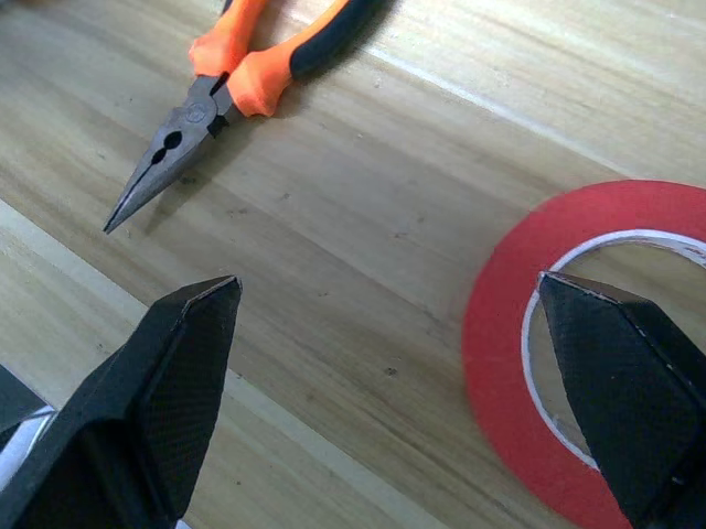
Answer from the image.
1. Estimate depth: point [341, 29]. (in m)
approx. 0.167 m
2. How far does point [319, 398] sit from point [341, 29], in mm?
approx. 139 mm
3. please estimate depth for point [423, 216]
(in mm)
approx. 156 mm
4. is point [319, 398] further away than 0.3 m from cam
no
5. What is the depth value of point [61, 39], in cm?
approx. 20.7 cm
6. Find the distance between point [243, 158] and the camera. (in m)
approx. 0.175 m
